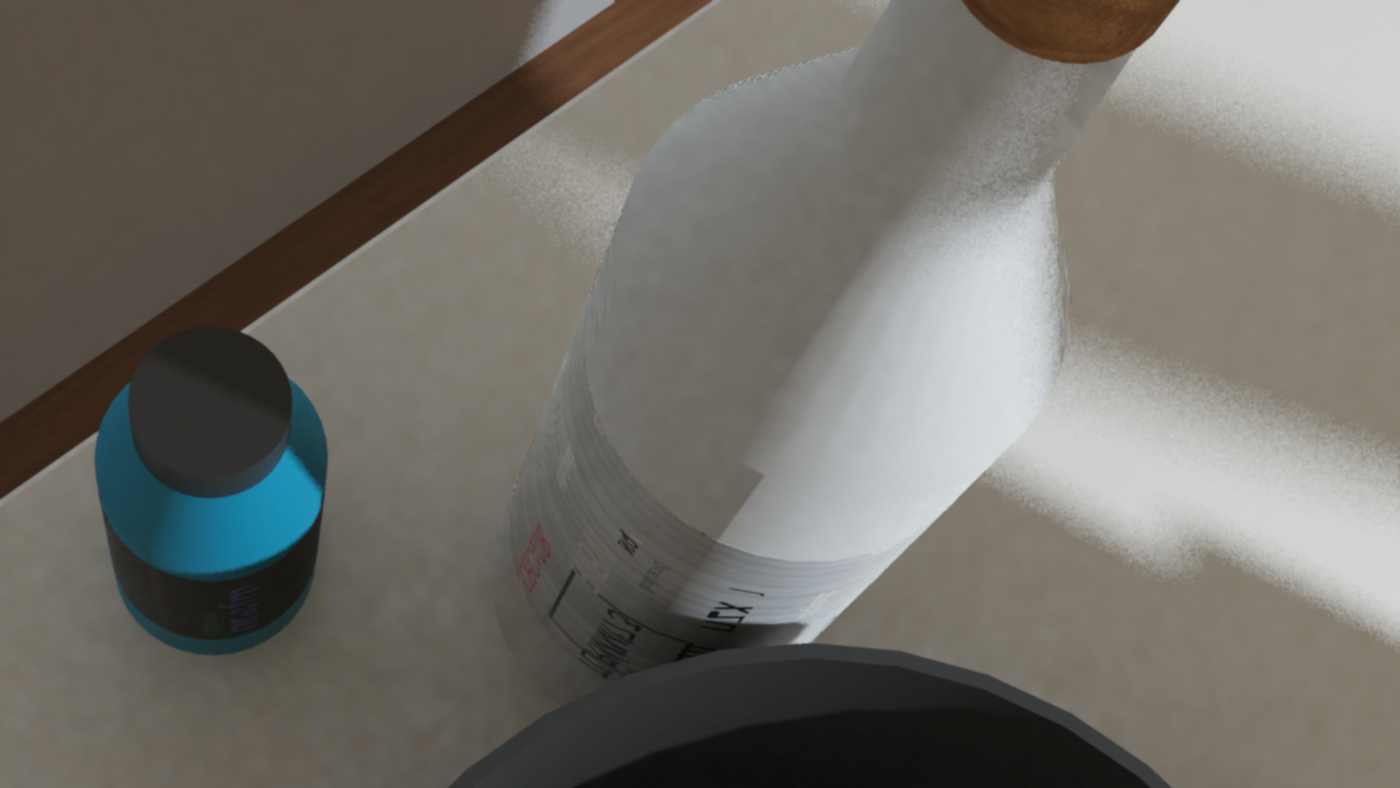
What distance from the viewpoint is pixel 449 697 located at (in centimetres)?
50.2

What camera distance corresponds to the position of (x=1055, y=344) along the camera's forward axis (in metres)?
0.34

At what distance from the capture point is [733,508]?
1.159ft

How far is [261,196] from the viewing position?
47.39 inches

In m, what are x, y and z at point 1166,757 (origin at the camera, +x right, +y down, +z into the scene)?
(0.115, 0.089, 0.532)

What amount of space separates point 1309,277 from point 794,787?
0.21 m

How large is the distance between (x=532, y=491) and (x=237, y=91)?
2.220 feet

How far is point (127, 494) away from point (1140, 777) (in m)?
0.20

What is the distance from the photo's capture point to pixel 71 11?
88.6cm

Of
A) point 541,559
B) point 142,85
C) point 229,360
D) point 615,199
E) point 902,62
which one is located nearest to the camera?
point 902,62

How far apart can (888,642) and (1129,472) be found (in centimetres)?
8.2

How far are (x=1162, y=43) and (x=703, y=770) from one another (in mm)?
252

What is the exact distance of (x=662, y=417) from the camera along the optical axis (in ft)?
1.13

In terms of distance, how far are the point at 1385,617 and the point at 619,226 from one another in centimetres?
29.5

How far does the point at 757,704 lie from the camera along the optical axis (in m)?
0.43

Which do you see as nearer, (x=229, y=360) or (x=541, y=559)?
(x=229, y=360)

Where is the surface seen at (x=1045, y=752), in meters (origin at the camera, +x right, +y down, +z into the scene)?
(0.067, 0.070, 0.421)

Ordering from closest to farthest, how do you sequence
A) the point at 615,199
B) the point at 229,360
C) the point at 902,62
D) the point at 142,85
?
the point at 902,62 → the point at 229,360 → the point at 615,199 → the point at 142,85

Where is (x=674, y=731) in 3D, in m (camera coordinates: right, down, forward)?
(-0.005, 0.070, 0.447)

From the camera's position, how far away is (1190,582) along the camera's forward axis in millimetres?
550

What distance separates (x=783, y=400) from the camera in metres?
0.33

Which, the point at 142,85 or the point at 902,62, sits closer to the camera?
the point at 902,62
